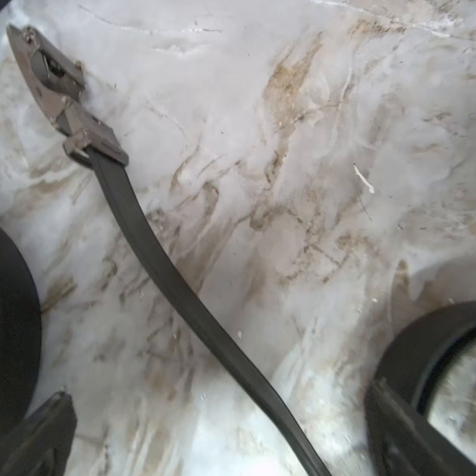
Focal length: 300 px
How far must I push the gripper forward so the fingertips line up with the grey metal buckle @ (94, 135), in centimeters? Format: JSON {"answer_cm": 9.4}
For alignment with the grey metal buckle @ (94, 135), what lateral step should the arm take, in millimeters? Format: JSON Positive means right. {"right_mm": -59}
